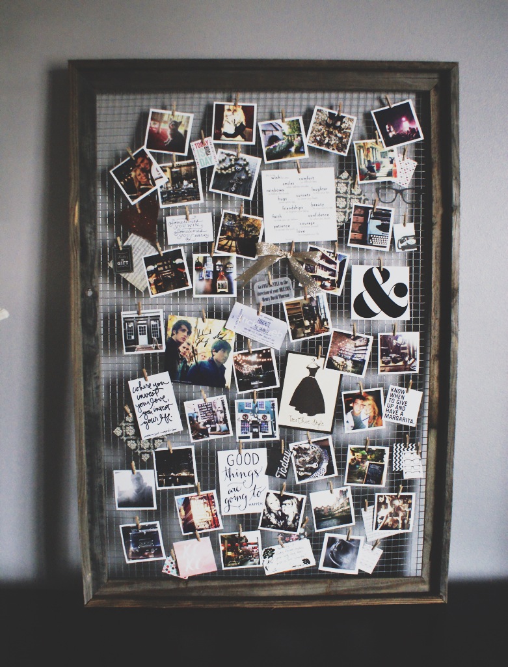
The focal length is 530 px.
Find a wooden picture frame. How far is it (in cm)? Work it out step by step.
Pixel: (436, 315)
Opposite edges: (256, 604), (272, 63)
Span in pixels = sqrt((272 - 256)^2 + (604 - 63)^2) = 541 px
Actual span ≈ 100.0 cm
Distance from the camera = focal length * actual span / span in pixels = 530 * 100.0 / 541 = 98.0 cm
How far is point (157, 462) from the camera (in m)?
1.00
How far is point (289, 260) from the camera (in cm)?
98.0
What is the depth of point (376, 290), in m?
1.00
